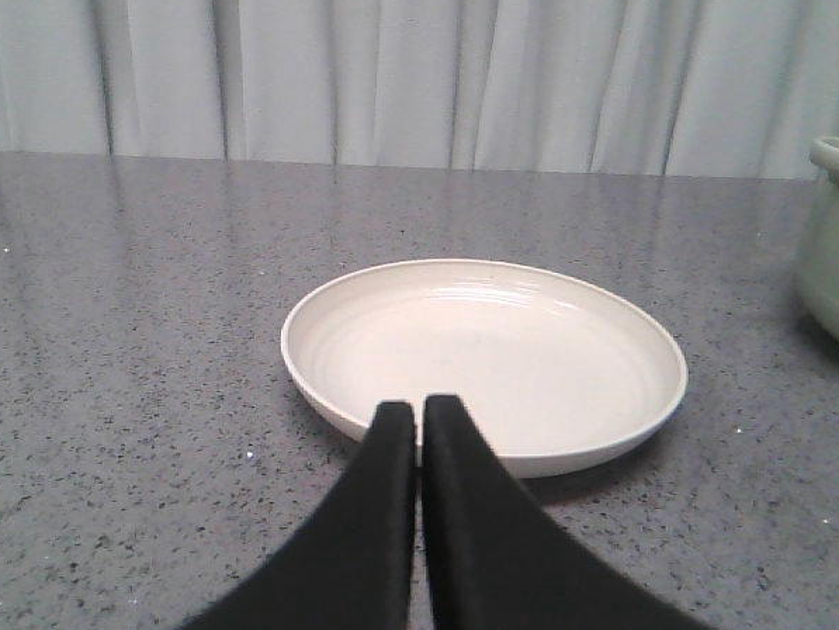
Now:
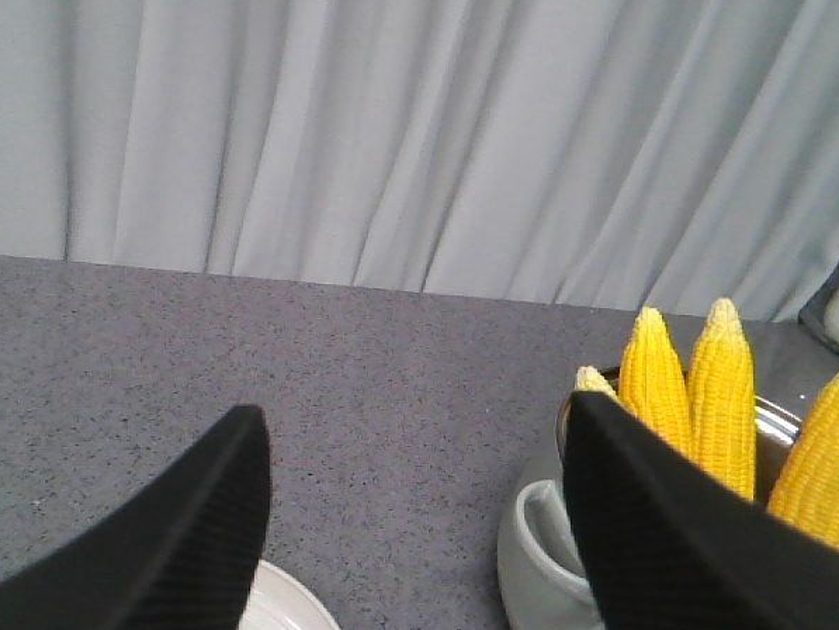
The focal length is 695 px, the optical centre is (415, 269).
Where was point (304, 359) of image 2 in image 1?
[553, 209]
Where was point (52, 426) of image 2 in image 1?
[344, 234]
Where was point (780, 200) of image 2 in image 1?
out of view
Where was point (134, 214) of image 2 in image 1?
[387, 116]
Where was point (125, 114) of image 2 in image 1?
[376, 22]
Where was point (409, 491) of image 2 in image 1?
[683, 273]
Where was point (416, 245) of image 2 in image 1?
[651, 125]
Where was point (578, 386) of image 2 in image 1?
out of view
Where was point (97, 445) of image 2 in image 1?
[382, 243]
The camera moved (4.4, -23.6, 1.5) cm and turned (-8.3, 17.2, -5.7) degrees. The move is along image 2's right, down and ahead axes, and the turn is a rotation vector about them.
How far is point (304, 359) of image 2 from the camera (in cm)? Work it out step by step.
Same point in image 1: (553, 209)
Lens distortion: small
Without the rotation = (553, 209) rotated by (8.3, -17.2, 5.7) degrees = (353, 110)
Disparity in y = 110 - 359 = -249 px
Pixels from centre = 110 - 269 = -159 px
Depth = (focal length * move down - pixels from centre * move ahead) / disparity = (695 * (-23.6) - (-159) * 1.5) / (-249) = (-16402 - (-238.5)) / (-249) = -16163.5 / (-249) = 64.9 cm
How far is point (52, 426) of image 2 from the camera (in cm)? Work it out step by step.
Same point in image 1: (344, 234)
Lens distortion: small
Without the rotation = (344, 234) rotated by (8.3, -17.2, 5.7) degrees = (125, 105)
Disparity in y = 105 - 426 = -321 px
Pixels from centre = 105 - 269 = -164 px
Depth = (focal length * move down - pixels from centre * move ahead) / disparity = (695 * (-23.6) - (-164) * 1.5) / (-321) = (-16402 - (-246)) / (-321) = -16156 / (-321) = 50.3 cm
